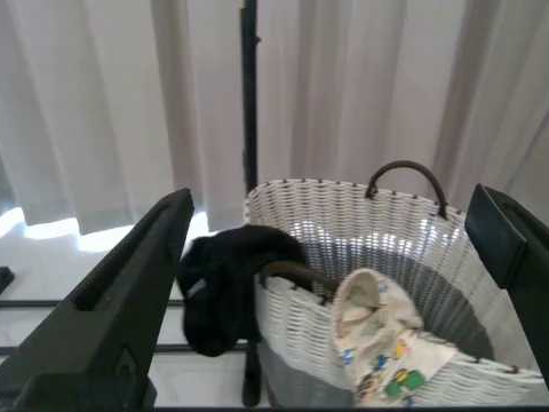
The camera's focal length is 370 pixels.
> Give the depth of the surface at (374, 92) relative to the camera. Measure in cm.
105cm
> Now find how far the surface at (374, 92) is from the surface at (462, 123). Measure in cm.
32cm
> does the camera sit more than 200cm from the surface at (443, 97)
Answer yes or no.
no
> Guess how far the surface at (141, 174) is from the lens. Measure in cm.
125cm
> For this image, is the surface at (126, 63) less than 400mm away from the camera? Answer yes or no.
no
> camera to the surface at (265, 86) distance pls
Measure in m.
1.04m
